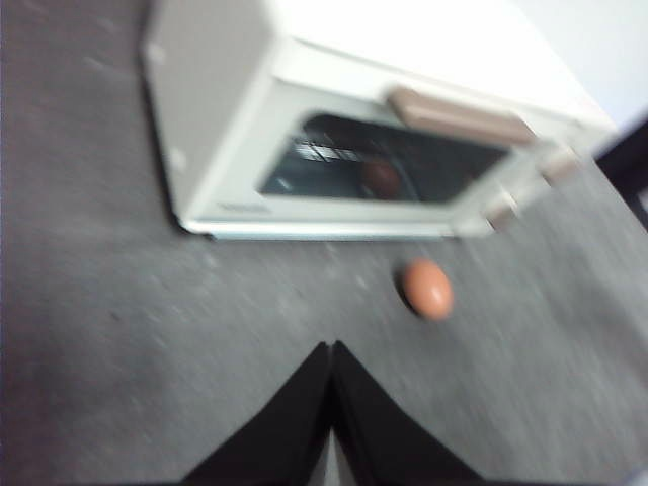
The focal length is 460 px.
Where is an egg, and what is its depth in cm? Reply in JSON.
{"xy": [426, 284], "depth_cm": 44.9}
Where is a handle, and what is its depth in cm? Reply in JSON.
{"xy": [428, 113], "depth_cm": 27.9}
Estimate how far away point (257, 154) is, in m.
0.300
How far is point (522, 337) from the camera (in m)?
0.525
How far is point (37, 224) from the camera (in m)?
0.321
